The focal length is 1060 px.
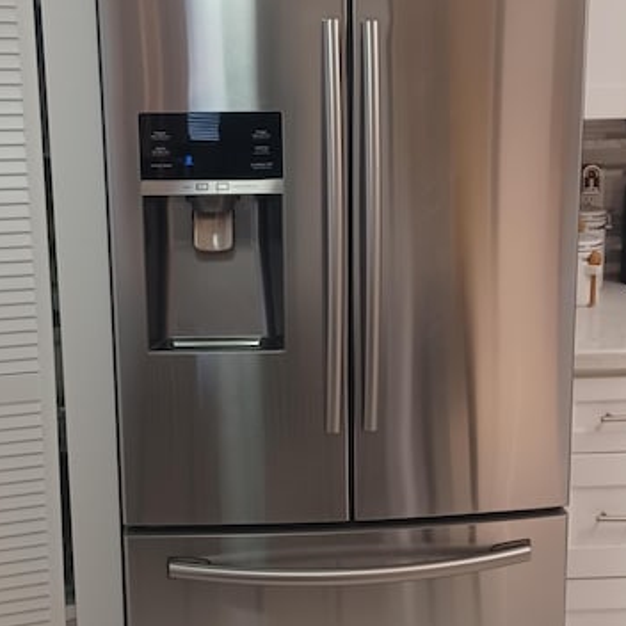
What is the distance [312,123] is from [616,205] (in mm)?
1260

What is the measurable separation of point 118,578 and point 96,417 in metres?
0.35

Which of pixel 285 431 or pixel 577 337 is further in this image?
pixel 577 337

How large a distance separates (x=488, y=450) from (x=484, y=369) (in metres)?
0.16

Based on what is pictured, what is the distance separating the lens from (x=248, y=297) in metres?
1.95

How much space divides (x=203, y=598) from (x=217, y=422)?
35cm

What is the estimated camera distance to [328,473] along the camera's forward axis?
6.50 feet

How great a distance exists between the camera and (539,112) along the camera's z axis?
6.20 feet

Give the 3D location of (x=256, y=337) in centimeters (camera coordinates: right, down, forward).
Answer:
(-10, 4, 196)

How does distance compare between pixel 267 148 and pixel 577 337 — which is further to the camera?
pixel 577 337

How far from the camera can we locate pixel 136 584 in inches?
79.4

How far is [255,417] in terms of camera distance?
195 cm

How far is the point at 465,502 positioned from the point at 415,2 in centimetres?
93

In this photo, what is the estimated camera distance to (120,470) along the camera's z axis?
6.88 ft

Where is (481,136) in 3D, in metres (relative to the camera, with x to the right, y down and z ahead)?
(0.30, -0.31, 1.88)

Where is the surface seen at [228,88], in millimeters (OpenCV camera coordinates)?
(-146, -388, 1824)

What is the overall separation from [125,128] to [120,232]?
180mm

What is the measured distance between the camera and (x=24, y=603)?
2.21m

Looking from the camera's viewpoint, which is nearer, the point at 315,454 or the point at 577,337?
the point at 315,454

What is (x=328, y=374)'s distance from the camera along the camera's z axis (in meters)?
1.93

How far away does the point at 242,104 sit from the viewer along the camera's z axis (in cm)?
183
